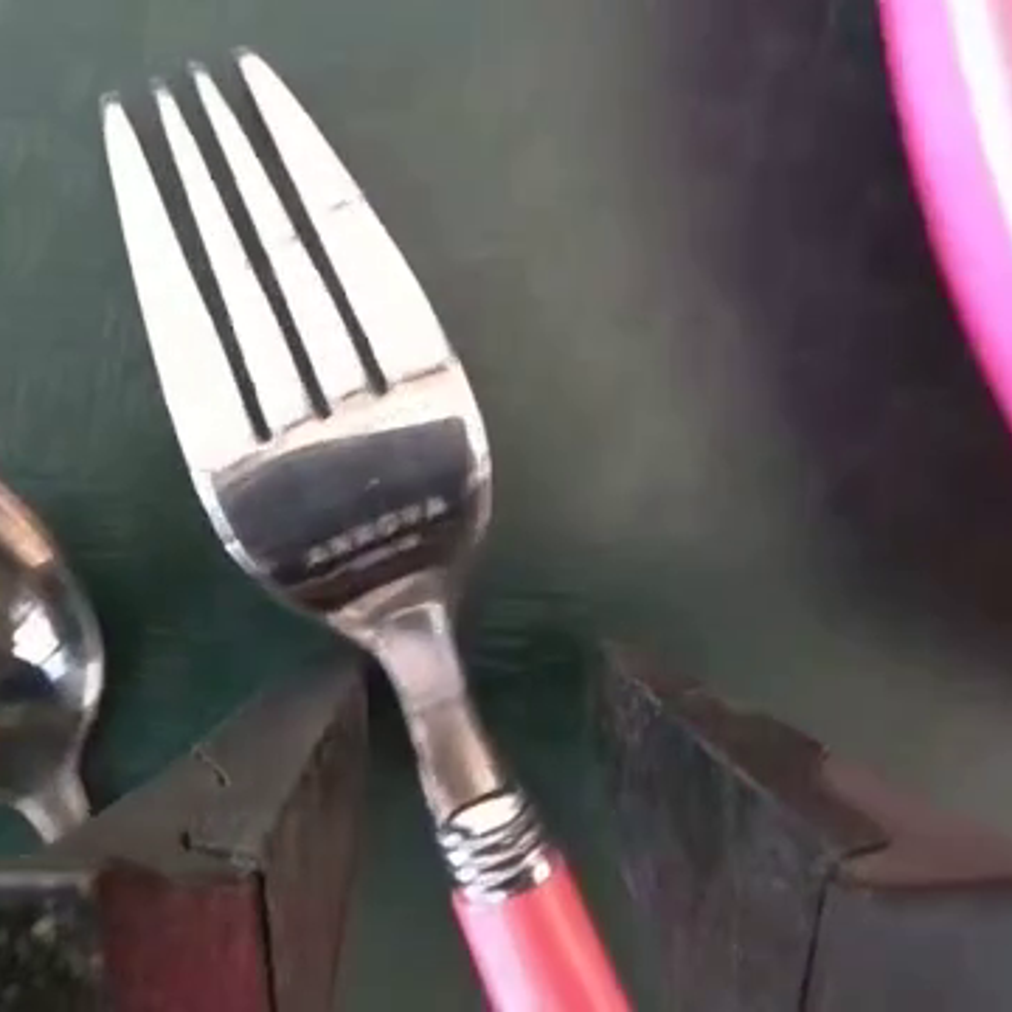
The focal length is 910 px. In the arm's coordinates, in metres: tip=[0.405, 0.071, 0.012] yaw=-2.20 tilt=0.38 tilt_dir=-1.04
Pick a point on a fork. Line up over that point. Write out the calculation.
Fork: pixel (333, 423)
Going straight down, the gripper lands at: (476, 669)
Gap right in the image ≈ -0.018 m
Gap up in the image ≈ 0.029 m
Image right, in the arm's axes = (cos(yaw), sin(yaw)) = (cos(-2.20), sin(-2.20)) = (-0.589, -0.808)
Image up, in the arm's axes = (-sin(yaw), cos(yaw)) = (0.808, -0.589)
Move = gap right × image right + gap up × image up = -0.018 × (-0.589, -0.808) + 0.029 × (0.808, -0.589) = (0.034, -0.003) m
New position = tip + move = (0.405, 0.071) + (0.034, -0.003) = (0.439, 0.068) m
Length of the move = √(0.034² + (-0.003)²) = 0.034 m
Lined up already (within 0.02 m)? 0.034 ≥ 0.02, so no
